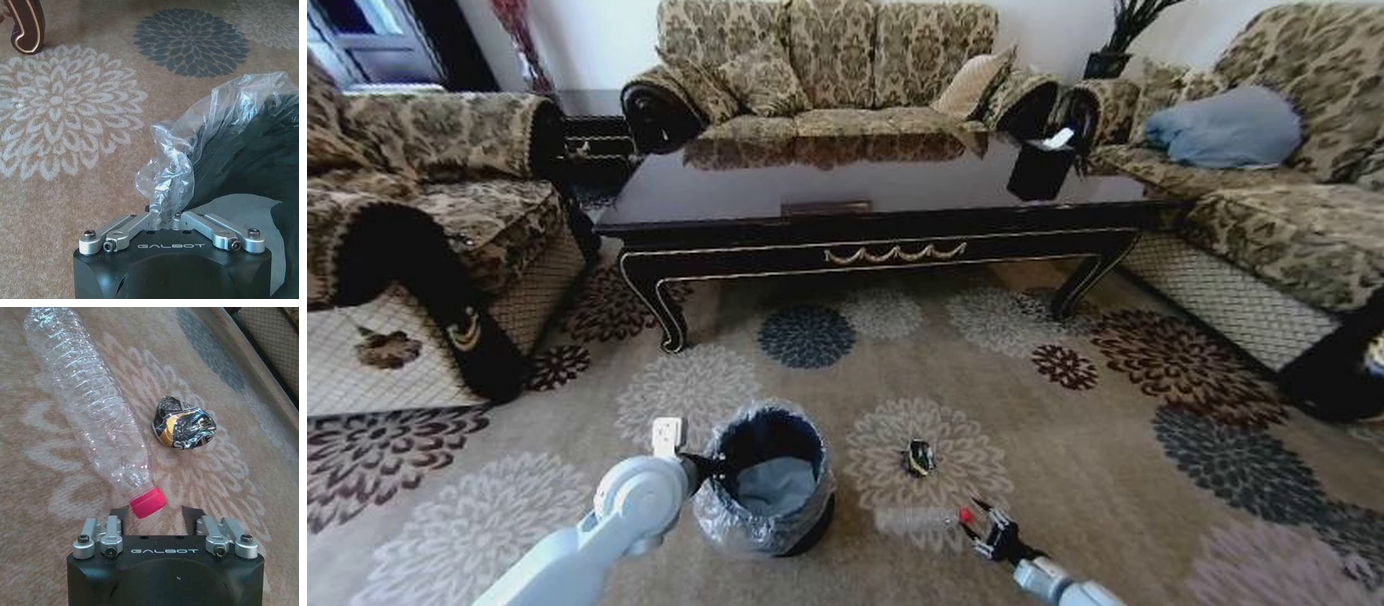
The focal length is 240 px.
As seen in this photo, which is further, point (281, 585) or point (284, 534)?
point (284, 534)

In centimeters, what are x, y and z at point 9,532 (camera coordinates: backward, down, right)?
(-16.3, 5.2, -9.5)

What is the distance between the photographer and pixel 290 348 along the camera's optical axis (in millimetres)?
1610

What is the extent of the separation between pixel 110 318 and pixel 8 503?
15.24 inches

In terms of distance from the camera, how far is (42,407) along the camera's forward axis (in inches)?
9.19

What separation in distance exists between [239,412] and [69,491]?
59.3cm

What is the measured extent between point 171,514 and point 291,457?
2.397 ft

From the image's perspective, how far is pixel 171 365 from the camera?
1.699ft

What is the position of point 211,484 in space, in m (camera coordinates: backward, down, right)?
(-0.380, 0.044, 0.095)

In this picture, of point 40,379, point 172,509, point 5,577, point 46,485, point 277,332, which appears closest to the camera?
point 5,577

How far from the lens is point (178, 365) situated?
0.550 m

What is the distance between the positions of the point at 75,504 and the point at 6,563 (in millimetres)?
68

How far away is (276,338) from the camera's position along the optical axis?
164.3 cm

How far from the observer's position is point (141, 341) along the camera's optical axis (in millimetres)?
478

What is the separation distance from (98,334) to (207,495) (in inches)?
11.71

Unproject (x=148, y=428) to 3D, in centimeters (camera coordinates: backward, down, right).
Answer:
(-34.1, -3.9, -0.2)

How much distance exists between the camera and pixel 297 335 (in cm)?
157.4

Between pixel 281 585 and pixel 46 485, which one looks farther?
pixel 281 585

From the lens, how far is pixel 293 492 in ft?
2.157

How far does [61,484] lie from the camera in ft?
0.680

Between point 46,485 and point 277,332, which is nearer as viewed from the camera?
point 46,485

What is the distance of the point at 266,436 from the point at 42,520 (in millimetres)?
732

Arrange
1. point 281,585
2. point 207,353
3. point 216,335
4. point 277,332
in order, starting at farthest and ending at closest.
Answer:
1. point 277,332
2. point 216,335
3. point 207,353
4. point 281,585
